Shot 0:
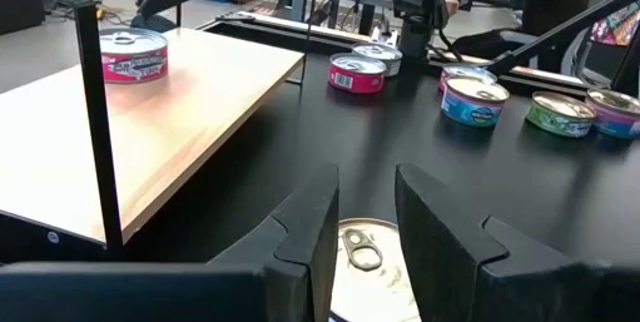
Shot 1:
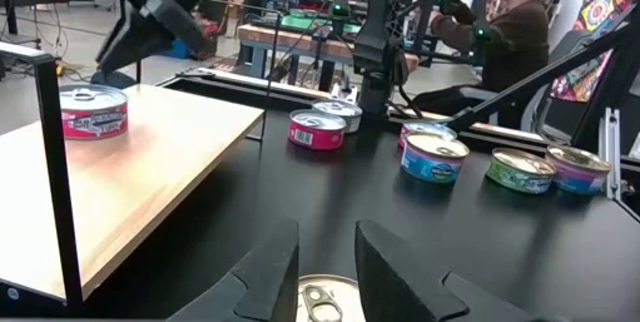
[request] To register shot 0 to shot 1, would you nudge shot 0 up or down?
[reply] Down
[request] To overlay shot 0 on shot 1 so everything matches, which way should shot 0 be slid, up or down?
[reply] Down
